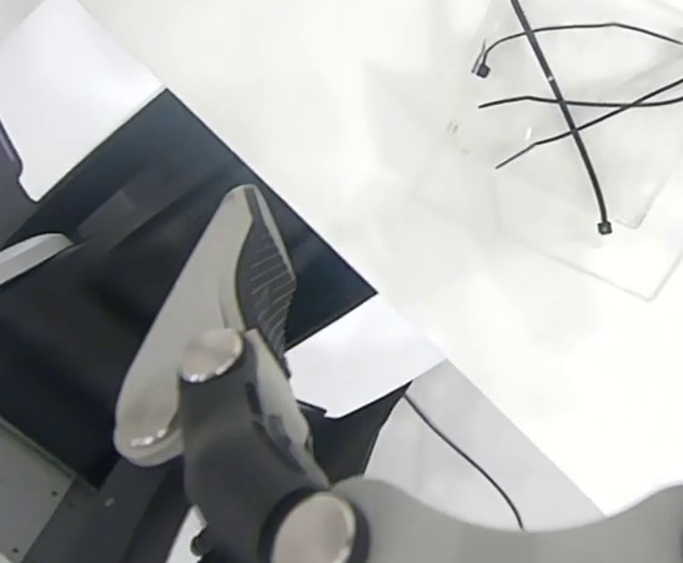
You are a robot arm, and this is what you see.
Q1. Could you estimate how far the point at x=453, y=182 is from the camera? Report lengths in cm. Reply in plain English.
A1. The point at x=453, y=182 has a depth from the camera of 22.6 cm.

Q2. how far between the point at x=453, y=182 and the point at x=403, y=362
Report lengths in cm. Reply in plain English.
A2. Measured in 3D, the distance from the point at x=453, y=182 to the point at x=403, y=362 is 57.6 cm.

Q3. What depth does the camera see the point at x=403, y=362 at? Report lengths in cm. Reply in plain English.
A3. Looking through the camera, the point at x=403, y=362 is about 78.2 cm away.

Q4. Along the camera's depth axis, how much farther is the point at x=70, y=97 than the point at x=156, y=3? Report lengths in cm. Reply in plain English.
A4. Depth-wise, the point at x=70, y=97 exceeds the point at x=156, y=3 by 45.6 cm.

